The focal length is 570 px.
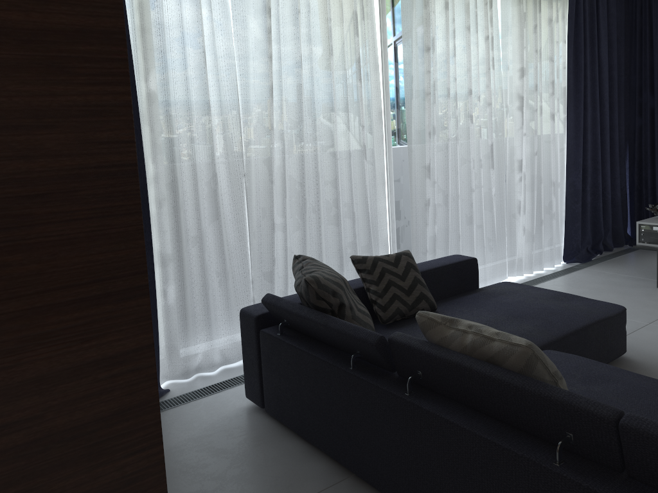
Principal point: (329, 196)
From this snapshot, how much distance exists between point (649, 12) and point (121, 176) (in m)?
5.96

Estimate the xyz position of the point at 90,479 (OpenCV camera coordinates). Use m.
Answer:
(-0.52, 0.62, 1.25)

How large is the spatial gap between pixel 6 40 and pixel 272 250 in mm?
2431

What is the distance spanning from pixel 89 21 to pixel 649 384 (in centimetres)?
227

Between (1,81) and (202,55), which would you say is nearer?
(1,81)

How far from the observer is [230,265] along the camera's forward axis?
3335 millimetres

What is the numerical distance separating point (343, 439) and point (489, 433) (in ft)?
2.42

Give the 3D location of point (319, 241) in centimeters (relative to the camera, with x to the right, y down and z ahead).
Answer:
(-6, 30, 368)

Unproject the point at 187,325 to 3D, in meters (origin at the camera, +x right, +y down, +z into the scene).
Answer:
(-0.79, 0.73, 3.17)

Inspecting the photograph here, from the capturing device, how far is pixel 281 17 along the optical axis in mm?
3487

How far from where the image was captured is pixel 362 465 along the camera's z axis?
2.12 metres

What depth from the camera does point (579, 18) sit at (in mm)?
5212

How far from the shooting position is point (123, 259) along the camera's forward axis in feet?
4.15

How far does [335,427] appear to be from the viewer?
88.1 inches

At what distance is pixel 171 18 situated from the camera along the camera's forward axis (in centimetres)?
307

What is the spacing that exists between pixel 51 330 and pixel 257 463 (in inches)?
56.8

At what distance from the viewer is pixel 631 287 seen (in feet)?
14.8

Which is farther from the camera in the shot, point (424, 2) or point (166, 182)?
point (424, 2)

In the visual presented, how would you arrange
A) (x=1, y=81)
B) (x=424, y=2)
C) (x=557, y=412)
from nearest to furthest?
(x=1, y=81) → (x=557, y=412) → (x=424, y=2)

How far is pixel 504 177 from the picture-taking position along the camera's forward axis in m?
4.73

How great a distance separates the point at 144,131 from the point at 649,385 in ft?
8.40

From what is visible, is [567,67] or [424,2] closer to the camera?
[424,2]

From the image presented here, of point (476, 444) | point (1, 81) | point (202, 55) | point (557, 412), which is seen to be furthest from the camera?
point (202, 55)
